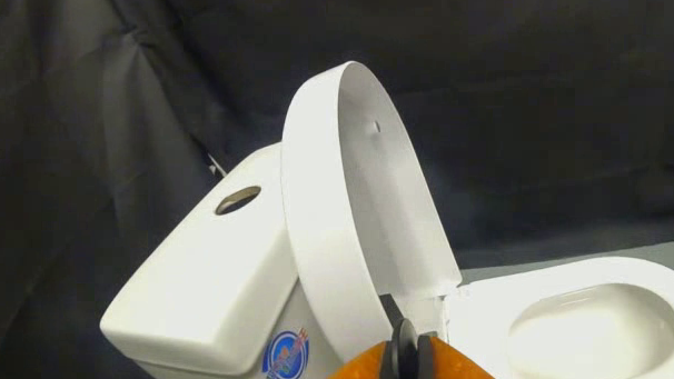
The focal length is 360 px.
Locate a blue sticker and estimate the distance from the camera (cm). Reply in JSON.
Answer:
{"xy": [286, 357], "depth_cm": 22.8}

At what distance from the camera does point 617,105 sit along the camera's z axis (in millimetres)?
740

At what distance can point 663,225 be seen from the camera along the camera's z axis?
875 millimetres

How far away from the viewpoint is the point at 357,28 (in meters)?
0.782

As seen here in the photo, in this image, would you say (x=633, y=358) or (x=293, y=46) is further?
(x=293, y=46)

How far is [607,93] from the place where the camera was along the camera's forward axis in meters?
0.732

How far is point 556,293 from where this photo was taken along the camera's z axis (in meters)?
0.481

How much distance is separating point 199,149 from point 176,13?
45.1 centimetres

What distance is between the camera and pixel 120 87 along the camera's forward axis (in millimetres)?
744

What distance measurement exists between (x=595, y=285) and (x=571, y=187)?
0.540 m

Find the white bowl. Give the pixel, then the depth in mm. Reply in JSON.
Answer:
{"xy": [592, 336], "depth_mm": 483}

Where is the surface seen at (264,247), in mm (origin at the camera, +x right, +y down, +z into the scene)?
(-52, 45, 248)

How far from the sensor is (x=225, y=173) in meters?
1.001

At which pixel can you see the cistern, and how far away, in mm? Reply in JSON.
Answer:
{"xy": [208, 286], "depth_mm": 223}

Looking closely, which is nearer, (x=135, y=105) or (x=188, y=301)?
(x=188, y=301)

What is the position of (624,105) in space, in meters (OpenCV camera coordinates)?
(0.759, -0.278, 0.734)

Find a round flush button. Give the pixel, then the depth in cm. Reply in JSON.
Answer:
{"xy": [238, 200], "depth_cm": 35.0}

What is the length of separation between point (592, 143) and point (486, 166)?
12.53 inches

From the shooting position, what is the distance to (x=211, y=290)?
21.8 cm

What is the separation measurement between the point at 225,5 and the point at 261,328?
904 millimetres

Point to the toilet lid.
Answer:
(353, 208)

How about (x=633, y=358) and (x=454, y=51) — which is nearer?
(x=633, y=358)
